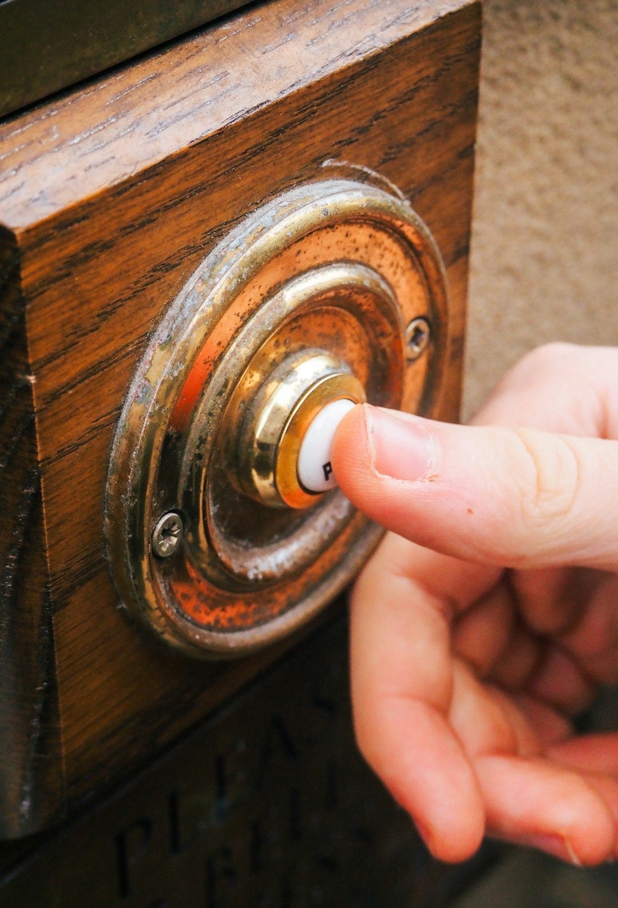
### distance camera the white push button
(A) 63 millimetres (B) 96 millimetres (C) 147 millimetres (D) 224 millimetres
(D)

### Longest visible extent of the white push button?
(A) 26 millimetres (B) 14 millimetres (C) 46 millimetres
(B)

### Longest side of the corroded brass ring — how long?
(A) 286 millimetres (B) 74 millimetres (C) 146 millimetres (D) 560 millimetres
(B)

